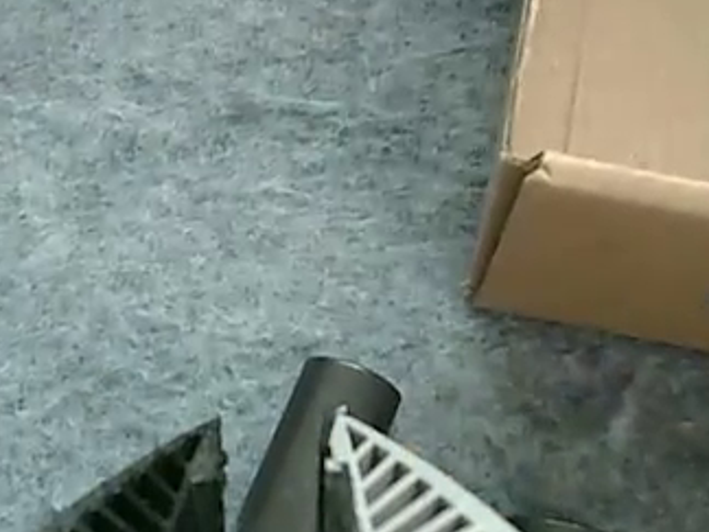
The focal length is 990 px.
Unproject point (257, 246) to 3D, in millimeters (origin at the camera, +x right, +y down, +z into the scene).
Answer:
(-19, -4, 188)

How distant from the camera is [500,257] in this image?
0.156m

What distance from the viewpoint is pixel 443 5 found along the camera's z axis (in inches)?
8.24

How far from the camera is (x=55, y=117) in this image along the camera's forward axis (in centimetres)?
20.0

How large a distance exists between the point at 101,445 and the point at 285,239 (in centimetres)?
5.1

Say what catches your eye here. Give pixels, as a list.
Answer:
- black sleeve (305, 484)

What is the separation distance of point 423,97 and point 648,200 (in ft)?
0.254

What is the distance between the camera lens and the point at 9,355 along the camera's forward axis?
17.9 cm

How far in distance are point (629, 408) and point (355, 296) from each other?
2.03 inches

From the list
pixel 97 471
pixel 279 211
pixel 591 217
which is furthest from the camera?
pixel 279 211

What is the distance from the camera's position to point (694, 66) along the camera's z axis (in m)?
0.198

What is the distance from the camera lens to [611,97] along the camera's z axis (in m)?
0.196

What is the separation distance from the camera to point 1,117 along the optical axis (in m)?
0.200

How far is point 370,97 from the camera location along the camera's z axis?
0.659 ft

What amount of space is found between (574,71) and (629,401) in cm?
6.6

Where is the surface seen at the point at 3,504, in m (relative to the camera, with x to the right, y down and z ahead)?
(-0.062, 0.042, 0.169)

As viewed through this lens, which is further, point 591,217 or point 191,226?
point 191,226

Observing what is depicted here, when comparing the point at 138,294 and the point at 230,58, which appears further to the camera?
the point at 230,58
